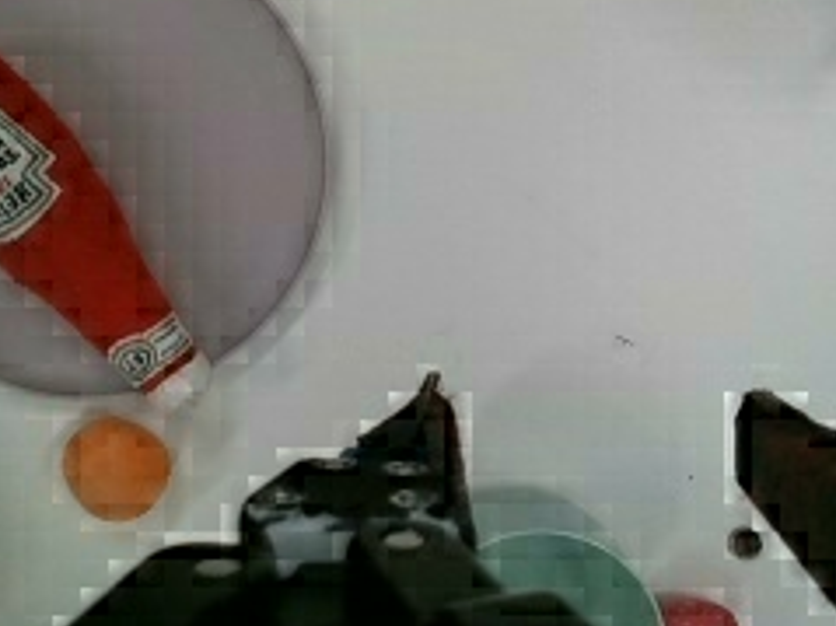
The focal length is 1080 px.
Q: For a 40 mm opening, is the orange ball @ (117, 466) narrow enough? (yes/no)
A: no
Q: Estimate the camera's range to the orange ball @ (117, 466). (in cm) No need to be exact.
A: 54
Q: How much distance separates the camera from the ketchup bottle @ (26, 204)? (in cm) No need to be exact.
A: 50
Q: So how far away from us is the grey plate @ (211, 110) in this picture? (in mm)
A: 541
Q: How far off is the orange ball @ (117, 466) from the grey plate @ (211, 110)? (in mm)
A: 184
